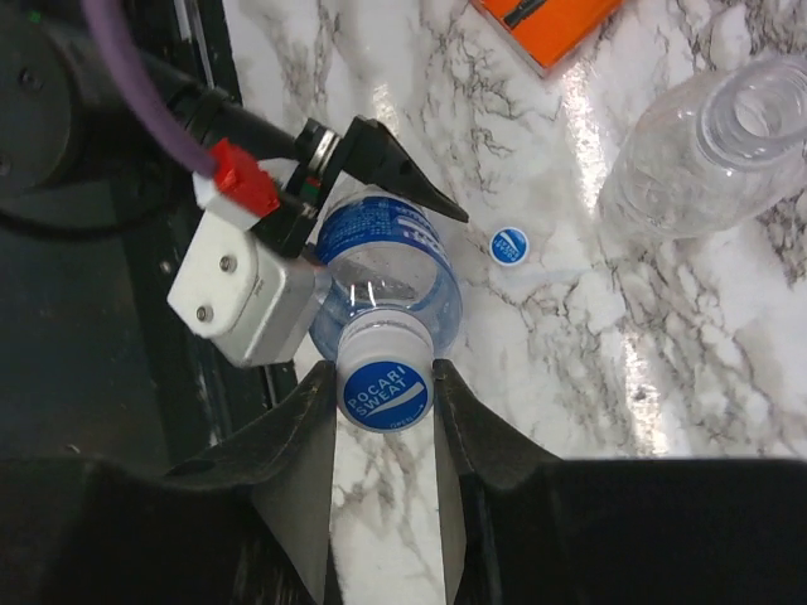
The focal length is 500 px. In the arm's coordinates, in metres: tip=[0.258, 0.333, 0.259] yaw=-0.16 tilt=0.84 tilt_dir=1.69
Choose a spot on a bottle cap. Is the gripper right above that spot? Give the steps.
Bottle cap: pixel (508, 242)
Going straight down, the gripper lands at: (386, 370)
Offset right in the image ~ 0.014 m
Offset up in the image ~ 0.049 m
Image right, in the arm's axes = (cos(yaw), sin(yaw)) = (cos(-0.16), sin(-0.16)) = (0.987, -0.159)
Image up, in the arm's axes = (-sin(yaw), cos(yaw)) = (0.159, 0.987)
Move = offset right * image right + offset up * image up = 0.014 * (0.987, -0.159) + 0.049 * (0.159, 0.987) = (0.022, 0.046) m
New position = tip + move = (0.258, 0.333) + (0.022, 0.046) = (0.280, 0.379) m
Length of the move = sqrt(0.022**2 + 0.046**2) = 0.051 m
Lined up (within 0.02 m)? 0.051 >= 0.02, so no
